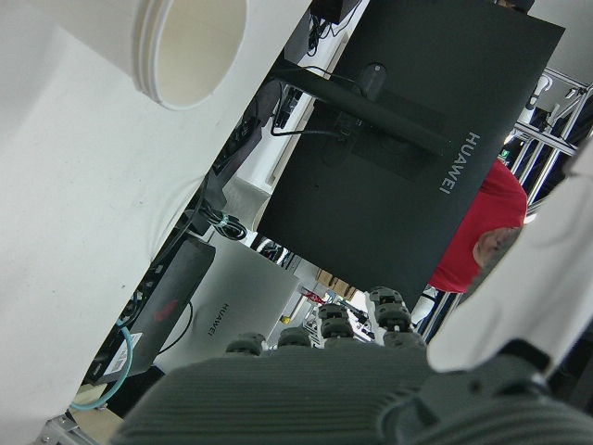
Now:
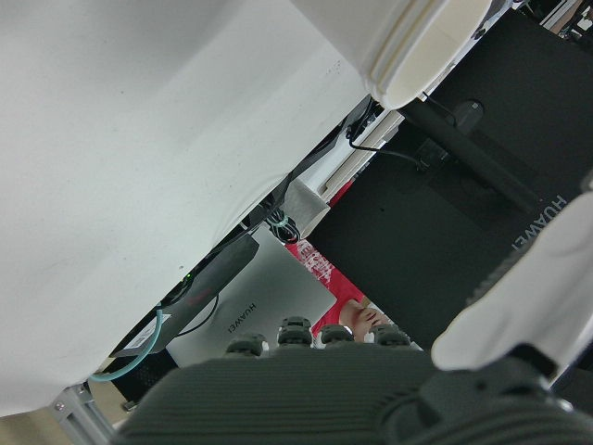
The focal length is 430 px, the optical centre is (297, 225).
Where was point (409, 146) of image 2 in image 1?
[326, 122]
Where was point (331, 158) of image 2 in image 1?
[267, 150]
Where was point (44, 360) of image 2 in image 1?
[10, 399]
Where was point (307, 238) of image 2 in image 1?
[257, 231]
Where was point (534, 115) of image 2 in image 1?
[431, 63]
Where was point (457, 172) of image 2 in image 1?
[375, 134]
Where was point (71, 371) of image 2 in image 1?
[46, 404]
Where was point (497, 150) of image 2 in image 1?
[406, 104]
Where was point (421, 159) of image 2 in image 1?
[340, 131]
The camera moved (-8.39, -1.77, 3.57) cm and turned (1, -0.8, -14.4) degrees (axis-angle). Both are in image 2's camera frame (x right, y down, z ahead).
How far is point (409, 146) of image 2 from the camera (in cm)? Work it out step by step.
Same point in image 1: (326, 122)
Lens distortion: small
With the camera's turn undone = (326, 122) rotated by (-1, 0.8, 14.4) degrees = (356, 141)
Shift in x = 356 - 409 = -53 px
Pixels from centre = 356 - 297 = 59 px
Depth = (focal length × move right - pixels from centre × move ahead) / shift = (430 × (-8.39) - 59 × 3.57) / (-53) = (-3607.7 - 210.63) / (-53) = -3818.33 / (-53) = 72.0 cm
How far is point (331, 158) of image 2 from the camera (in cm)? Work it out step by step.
Same point in image 1: (267, 150)
Lens distortion: small
With the camera's turn undone = (267, 150) rotated by (-1, 0.8, 14.4) degrees = (292, 153)
Shift in x = 292 - 331 = -39 px
Pixels from centre = 292 - 297 = -5 px
Depth = (focal length × move right - pixels from centre × move ahead) / shift = (430 × (-8.39) - (-5) × 3.57) / (-39) = (-3607.7 - (-17.85)) / (-39) = -3589.85 / (-39) = 92.0 cm
